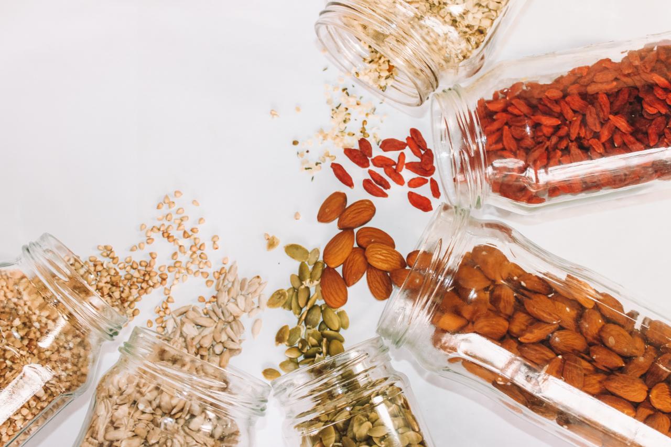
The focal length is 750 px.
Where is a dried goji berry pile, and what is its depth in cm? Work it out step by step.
Location: (394, 169)
Opposite edges: (331, 163), (434, 172)
Apparent span = sqrt((434 - 331)^2 + (172 - 163)^2) = 103 px
Real span: about 5.8 cm
Distance from the camera = focal length * real span / apparent span = 750 * 5.8 / 103 = 42.2 cm
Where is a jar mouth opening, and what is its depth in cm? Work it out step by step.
Location: (191, 382)
Opposite edges: (124, 342), (265, 404)
Apparent span = sqrt((265 - 124)^2 + (404 - 342)^2) = 154 px
Real span: about 7.4 cm
Distance from the camera = focal length * real span / apparent span = 750 * 7.4 / 154 = 36.0 cm
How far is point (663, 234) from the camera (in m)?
0.42
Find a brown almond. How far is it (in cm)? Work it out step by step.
Location: (333, 288)
Opposite edges: (327, 267), (337, 307)
Apparent span = sqrt((337 - 327)^2 + (307 - 267)^2) = 41 px
Real span: about 2.3 cm
Distance from the camera = focal length * real span / apparent span = 750 * 2.3 / 41 = 42.1 cm
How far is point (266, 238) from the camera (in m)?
0.42
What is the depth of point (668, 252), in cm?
41.8
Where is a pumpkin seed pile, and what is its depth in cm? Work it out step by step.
Location: (309, 315)
Opposite edges: (304, 248), (306, 364)
Apparent span = sqrt((306 - 304)^2 + (364 - 248)^2) = 116 px
Real span: about 6.5 cm
Distance from the camera = focal length * real span / apparent span = 750 * 6.5 / 116 = 42.0 cm
